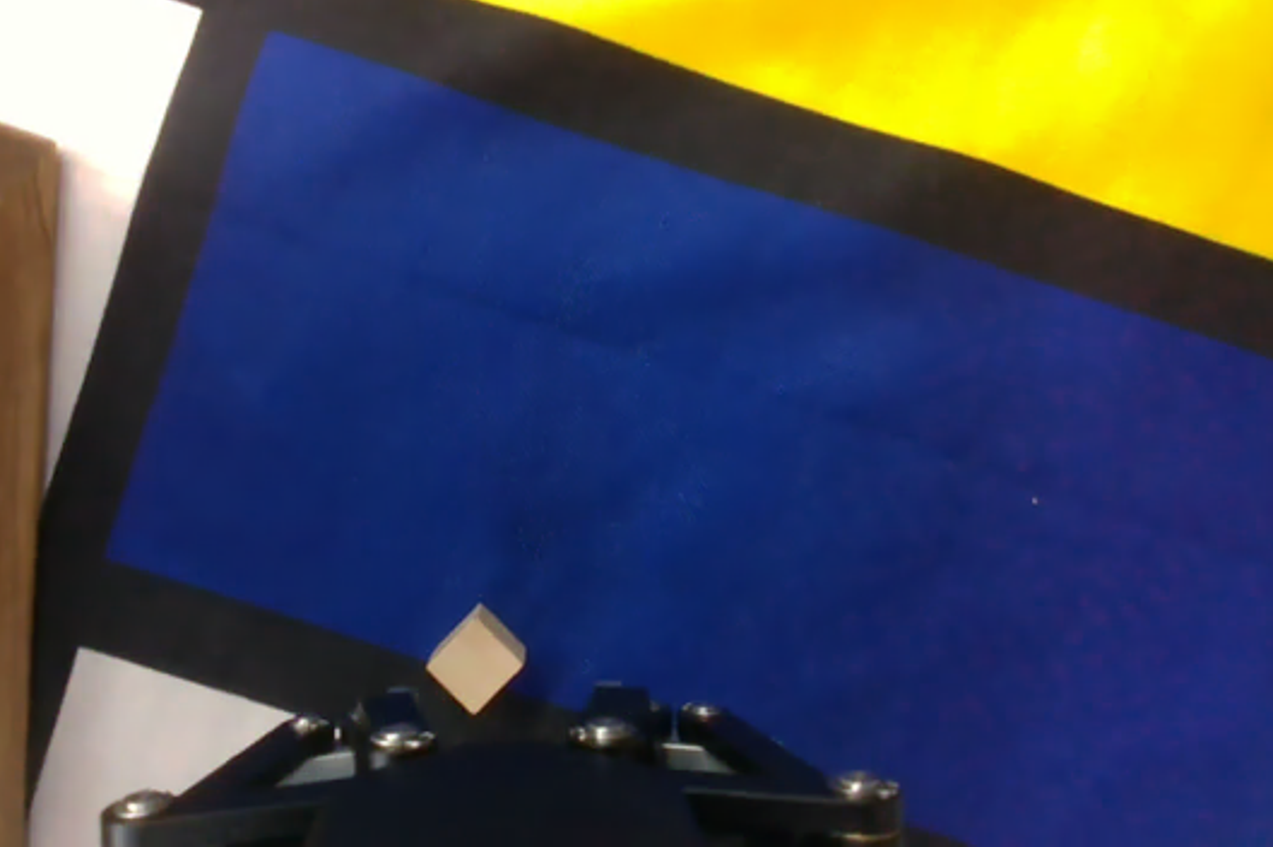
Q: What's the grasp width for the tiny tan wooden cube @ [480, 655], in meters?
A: 0.023
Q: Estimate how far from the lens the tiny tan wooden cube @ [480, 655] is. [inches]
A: 11.7
